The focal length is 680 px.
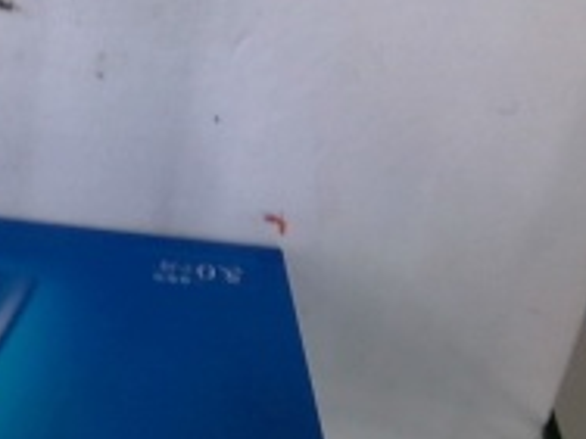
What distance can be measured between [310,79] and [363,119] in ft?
0.090

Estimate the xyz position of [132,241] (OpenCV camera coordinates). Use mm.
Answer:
(-65, 9, 269)

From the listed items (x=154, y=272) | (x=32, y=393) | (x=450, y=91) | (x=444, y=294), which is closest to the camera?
(x=32, y=393)

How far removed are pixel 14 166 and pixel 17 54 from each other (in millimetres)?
45

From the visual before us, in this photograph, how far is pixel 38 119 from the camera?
255 mm

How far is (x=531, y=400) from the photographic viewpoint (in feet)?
1.108

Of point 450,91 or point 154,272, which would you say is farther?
point 450,91

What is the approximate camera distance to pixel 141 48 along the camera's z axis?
0.818 feet

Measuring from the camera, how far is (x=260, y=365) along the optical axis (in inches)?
8.20

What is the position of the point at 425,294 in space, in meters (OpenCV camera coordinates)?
(0.057, 0.032, 0.307)

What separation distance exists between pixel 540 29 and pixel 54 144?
0.194 metres

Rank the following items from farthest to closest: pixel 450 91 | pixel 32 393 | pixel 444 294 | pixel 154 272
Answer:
1. pixel 444 294
2. pixel 450 91
3. pixel 154 272
4. pixel 32 393

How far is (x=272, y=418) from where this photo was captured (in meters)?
0.187

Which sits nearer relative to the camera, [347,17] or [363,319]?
[347,17]

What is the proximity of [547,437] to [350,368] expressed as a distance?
10.6 centimetres

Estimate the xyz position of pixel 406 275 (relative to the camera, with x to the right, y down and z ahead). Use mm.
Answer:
(48, 24, 302)

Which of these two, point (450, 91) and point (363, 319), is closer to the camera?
point (450, 91)

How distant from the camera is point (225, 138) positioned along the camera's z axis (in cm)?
26.8

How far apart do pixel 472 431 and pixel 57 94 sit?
0.813ft

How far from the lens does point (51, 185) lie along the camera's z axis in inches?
10.44

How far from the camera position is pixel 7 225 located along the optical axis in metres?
0.263

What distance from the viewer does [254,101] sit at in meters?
0.263

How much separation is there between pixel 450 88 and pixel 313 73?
0.055 metres
